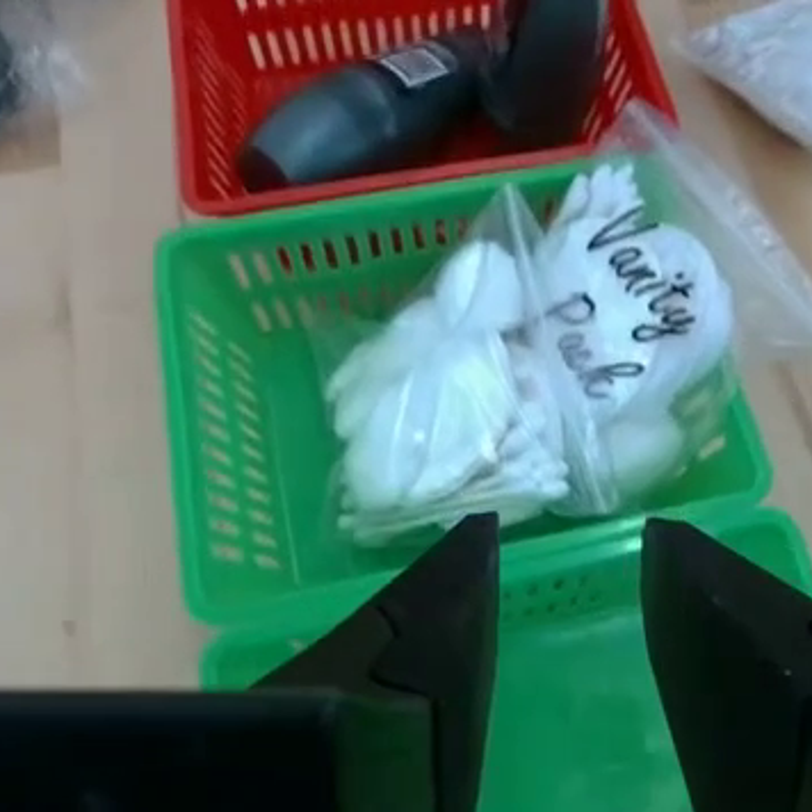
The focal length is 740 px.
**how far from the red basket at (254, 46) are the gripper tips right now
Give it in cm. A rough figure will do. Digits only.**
26

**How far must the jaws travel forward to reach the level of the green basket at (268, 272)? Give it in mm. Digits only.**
135

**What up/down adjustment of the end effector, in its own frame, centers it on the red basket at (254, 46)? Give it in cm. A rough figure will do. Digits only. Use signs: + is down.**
-9

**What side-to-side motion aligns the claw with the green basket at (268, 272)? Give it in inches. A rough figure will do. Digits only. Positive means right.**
-3

